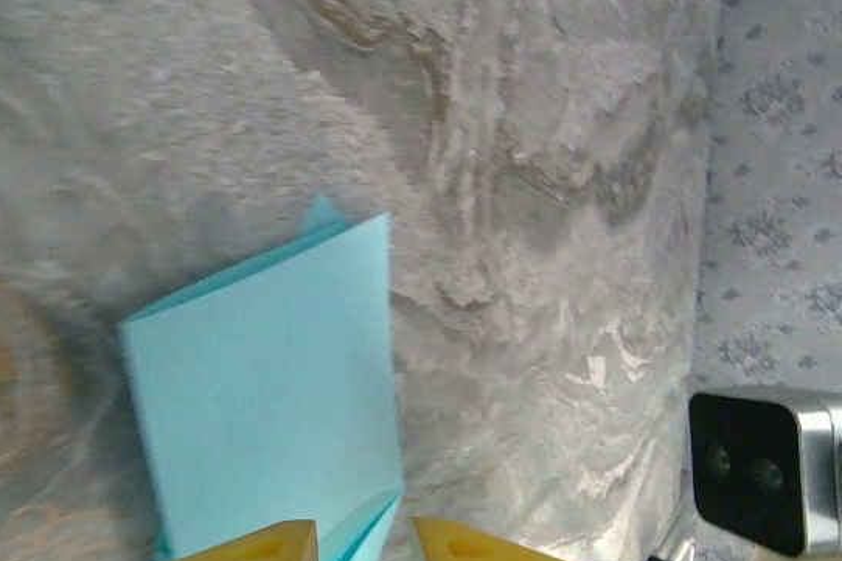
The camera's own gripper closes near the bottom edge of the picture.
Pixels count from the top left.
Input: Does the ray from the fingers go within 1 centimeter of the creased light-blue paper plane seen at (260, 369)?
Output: No
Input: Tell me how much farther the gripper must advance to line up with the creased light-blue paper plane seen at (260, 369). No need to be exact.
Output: 7 centimeters
